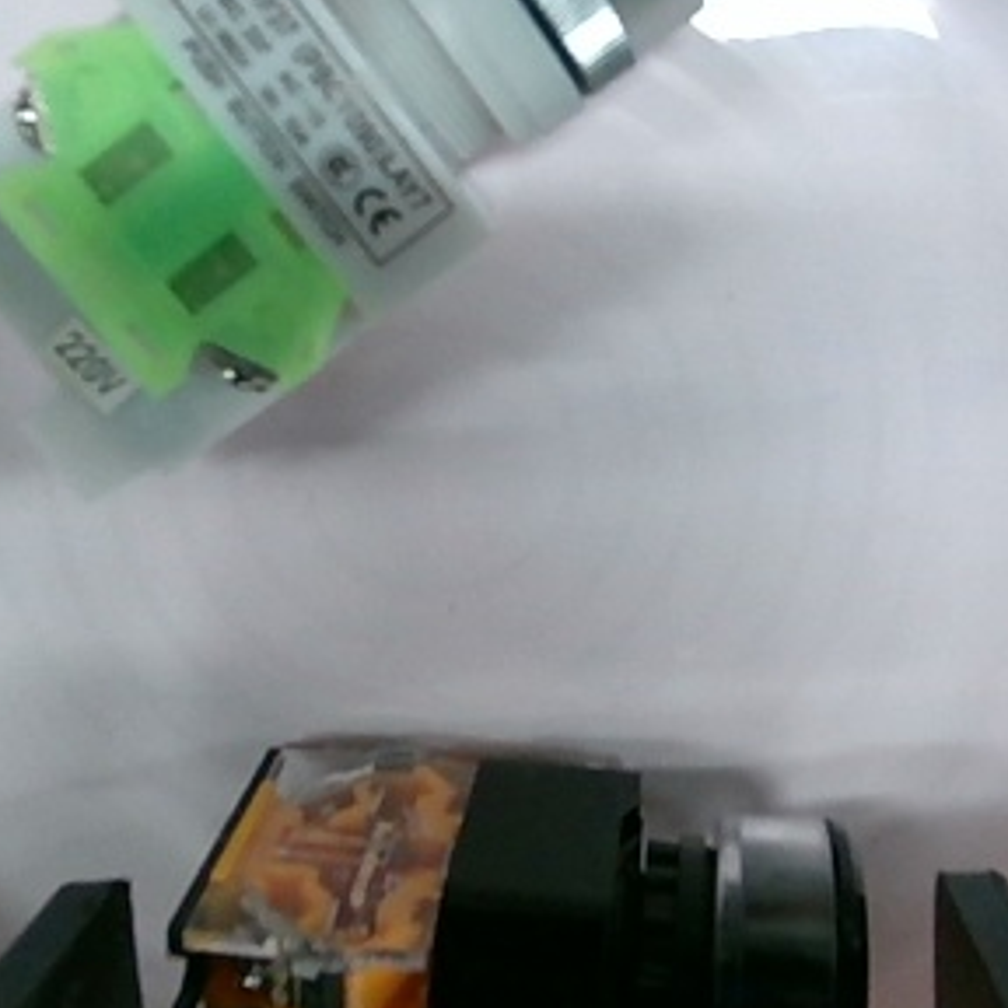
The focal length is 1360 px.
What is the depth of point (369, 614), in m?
0.156
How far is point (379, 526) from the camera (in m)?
0.155
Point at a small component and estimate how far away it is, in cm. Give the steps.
Location: (425, 943)
Edge pixels: (183, 966), (866, 966)
Apparent size = 866 − 183 = 683 px
Physical size ≈ 6.7 cm
Distance from the camera = focal length × physical size ÷ apparent size = 1360 × 6.7 ÷ 683 = 13.3 cm
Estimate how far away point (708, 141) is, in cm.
14.8
